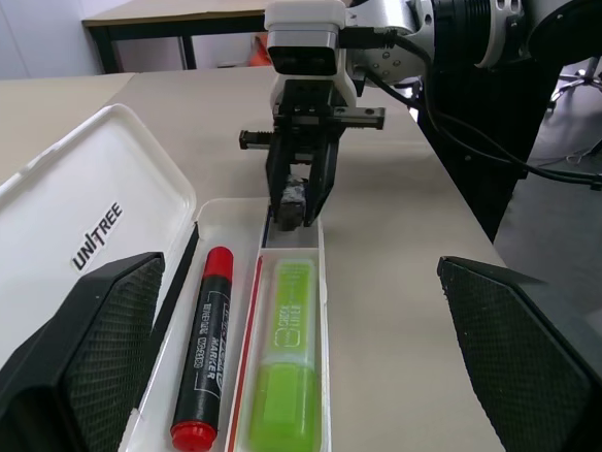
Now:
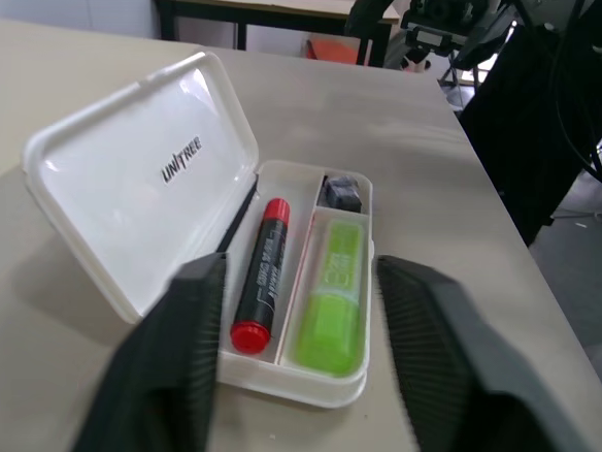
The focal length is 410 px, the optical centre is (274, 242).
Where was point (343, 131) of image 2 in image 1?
hidden
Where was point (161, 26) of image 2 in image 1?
[100, 54]
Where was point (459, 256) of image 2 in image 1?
[423, 274]
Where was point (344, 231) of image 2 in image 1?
[293, 274]
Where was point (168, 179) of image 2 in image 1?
[82, 265]
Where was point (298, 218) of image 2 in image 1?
[246, 263]
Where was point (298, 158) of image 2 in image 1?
[244, 187]
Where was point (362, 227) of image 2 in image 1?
[312, 263]
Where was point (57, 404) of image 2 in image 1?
out of view
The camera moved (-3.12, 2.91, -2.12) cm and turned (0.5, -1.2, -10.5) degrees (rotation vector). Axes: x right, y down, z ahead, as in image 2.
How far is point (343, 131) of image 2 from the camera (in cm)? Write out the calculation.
In image 1: hidden, so can't triangulate
Depth by eye ≈ 43.0 cm
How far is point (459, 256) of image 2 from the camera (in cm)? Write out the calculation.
In image 1: (423, 274)
Lens distortion: small
With the camera's turn undone = (423, 274) rotated by (-0.5, 1.2, 10.5) degrees = (424, 305)
Shift in y = 305 − 256 = 49 px
Pixels from centre = 305 − 242 = 63 px
Depth = (focal length × move down − pixels from centre × move ahead) ÷ shift = (410 × 2.91 − 63 × (-2.12)) ÷ 49 = (1193.1 − (-133.56)) ÷ 49 = 1326.66 ÷ 49 = 27.1 cm
